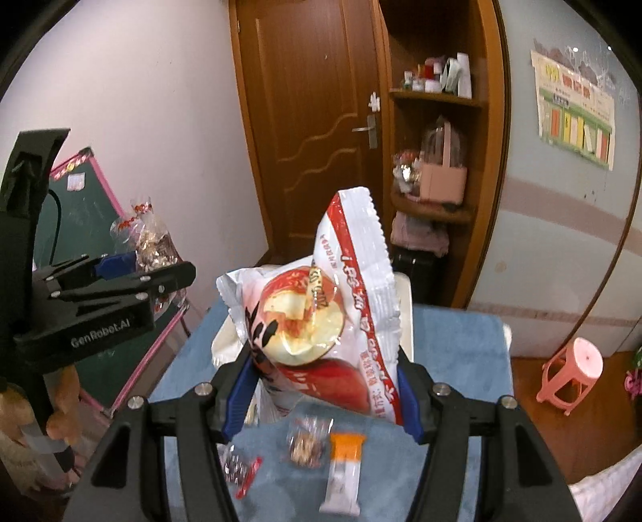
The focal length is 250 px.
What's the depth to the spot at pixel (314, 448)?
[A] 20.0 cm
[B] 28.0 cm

[B] 28.0 cm

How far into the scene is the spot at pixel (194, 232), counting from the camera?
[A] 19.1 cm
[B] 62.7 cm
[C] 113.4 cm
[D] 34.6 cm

[C] 113.4 cm

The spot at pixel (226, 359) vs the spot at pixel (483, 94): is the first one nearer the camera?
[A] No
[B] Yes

[B] Yes

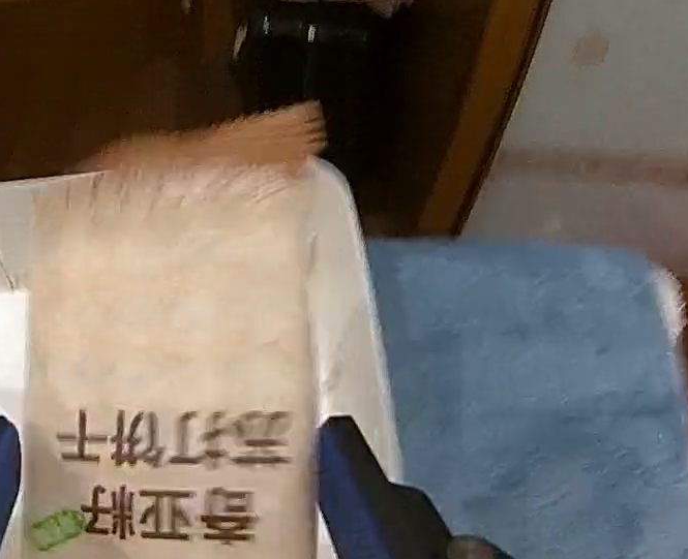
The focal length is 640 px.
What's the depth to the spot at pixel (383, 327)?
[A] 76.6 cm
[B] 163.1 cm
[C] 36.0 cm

[C] 36.0 cm

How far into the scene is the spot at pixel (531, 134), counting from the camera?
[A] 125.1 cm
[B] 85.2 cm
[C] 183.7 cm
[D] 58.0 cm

[B] 85.2 cm

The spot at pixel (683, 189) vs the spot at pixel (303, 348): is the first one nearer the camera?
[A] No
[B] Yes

[A] No

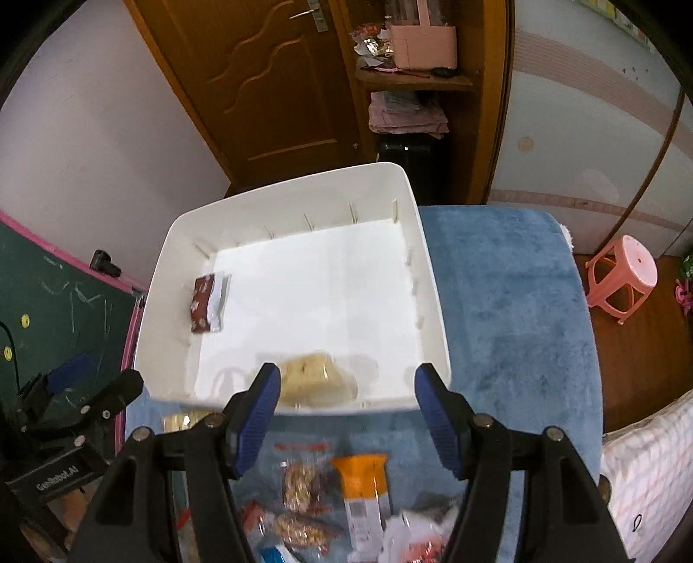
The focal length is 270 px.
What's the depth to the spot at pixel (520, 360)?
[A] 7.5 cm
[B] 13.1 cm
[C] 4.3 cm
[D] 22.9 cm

[D] 22.9 cm

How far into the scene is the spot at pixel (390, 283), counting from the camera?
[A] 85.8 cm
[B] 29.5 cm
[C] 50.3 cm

[B] 29.5 cm

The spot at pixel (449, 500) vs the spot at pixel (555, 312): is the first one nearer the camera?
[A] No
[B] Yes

[B] Yes

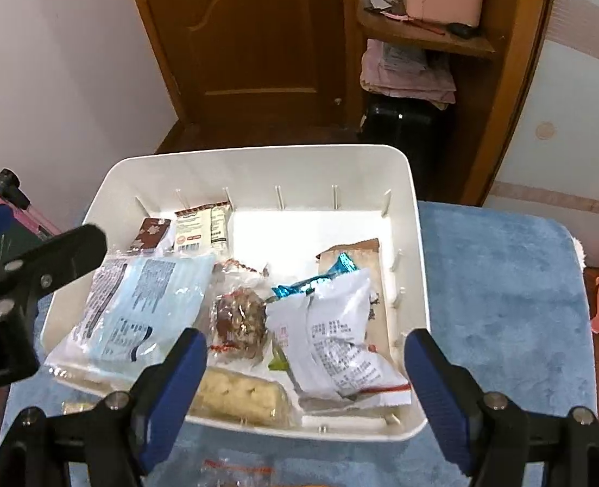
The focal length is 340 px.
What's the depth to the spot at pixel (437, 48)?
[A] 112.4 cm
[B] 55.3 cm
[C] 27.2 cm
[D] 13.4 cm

[B] 55.3 cm

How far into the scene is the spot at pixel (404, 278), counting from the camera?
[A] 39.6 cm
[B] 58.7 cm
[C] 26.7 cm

[C] 26.7 cm

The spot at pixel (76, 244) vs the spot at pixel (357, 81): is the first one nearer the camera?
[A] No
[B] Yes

[B] Yes

